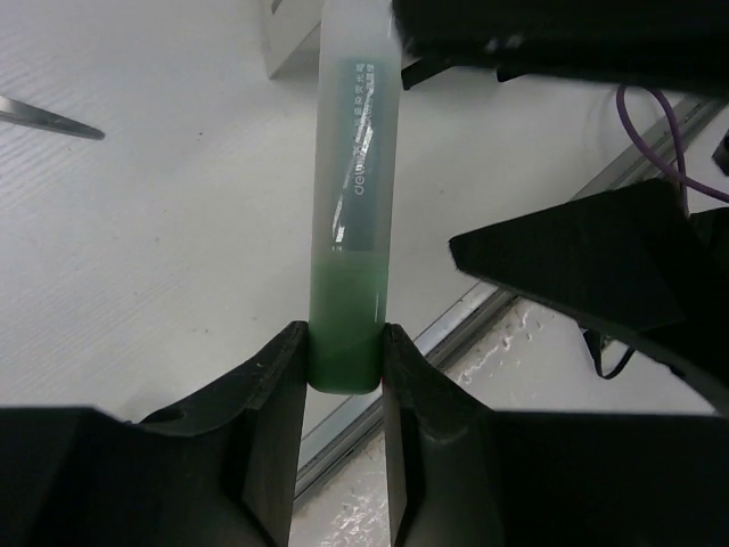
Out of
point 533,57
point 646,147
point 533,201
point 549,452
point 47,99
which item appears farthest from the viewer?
point 646,147

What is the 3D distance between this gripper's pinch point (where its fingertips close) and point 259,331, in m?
0.206

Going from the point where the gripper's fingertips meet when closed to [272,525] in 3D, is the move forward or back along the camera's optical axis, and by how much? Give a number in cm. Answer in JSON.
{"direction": "back", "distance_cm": 6.4}

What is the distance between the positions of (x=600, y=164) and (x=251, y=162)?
0.369m

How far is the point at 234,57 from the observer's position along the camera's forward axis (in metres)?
0.308

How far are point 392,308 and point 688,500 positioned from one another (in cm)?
35.7

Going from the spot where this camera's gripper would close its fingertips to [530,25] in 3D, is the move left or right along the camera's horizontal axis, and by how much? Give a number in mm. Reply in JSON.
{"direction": "right", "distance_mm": 33}

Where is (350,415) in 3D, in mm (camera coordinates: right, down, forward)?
(-9, 116, 385)

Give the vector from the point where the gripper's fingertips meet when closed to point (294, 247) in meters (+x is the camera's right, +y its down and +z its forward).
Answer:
(-0.045, -0.042, 0.194)

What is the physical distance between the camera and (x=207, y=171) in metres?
0.311

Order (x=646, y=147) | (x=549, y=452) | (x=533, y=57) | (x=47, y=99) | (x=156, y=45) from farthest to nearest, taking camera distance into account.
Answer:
1. (x=646, y=147)
2. (x=156, y=45)
3. (x=47, y=99)
4. (x=533, y=57)
5. (x=549, y=452)

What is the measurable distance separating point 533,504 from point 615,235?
0.473 feet

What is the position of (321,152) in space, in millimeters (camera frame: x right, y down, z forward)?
(-11, -36, 127)

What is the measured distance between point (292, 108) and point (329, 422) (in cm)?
25.3

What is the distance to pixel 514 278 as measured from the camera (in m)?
0.154

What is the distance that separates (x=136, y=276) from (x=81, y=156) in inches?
3.24

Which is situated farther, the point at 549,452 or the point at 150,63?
the point at 150,63

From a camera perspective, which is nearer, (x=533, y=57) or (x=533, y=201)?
(x=533, y=57)

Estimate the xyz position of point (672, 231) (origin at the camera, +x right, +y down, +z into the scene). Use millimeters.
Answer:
(103, -16, 145)

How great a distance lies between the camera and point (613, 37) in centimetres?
6.5

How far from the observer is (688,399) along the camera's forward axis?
601mm

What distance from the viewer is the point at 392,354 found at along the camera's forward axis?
0.111m

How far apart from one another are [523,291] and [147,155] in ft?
0.848

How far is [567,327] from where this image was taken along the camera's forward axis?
1.575 ft

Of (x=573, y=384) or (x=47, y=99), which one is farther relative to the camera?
(x=573, y=384)

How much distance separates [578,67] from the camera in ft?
0.236

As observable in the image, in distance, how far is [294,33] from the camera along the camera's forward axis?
256mm
